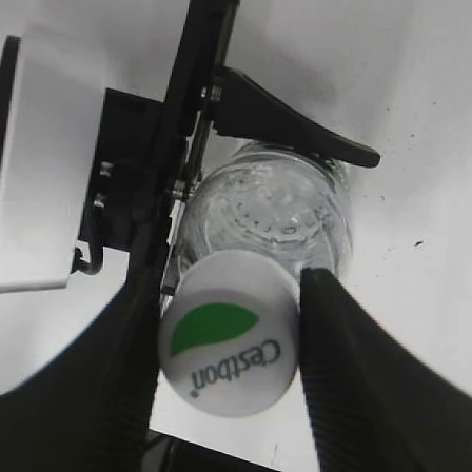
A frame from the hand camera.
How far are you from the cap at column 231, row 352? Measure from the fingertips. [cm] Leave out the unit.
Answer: 2.1
